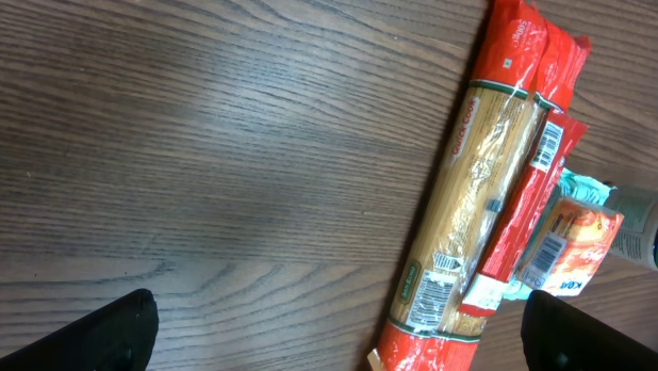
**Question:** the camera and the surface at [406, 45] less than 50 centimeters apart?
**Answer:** Yep

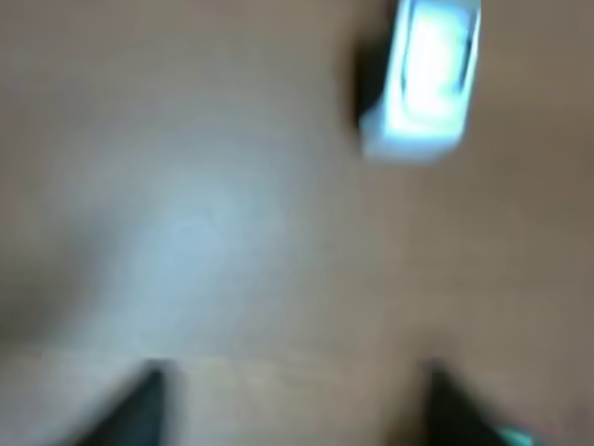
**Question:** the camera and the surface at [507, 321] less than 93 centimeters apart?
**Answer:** Yep

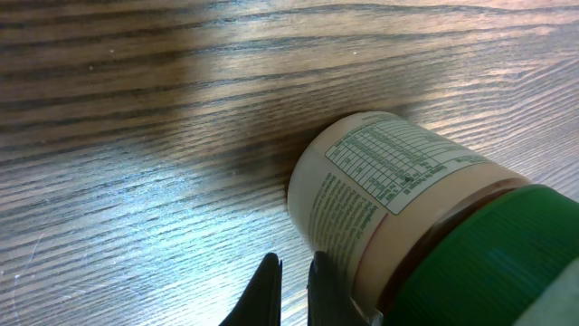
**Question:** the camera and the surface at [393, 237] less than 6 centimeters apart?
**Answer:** Nope

